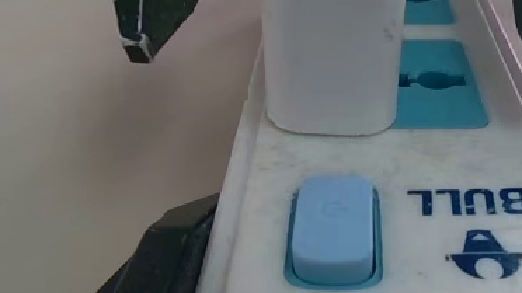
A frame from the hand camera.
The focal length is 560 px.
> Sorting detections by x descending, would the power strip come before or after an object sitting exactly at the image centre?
before
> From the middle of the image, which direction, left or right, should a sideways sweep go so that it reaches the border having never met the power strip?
left
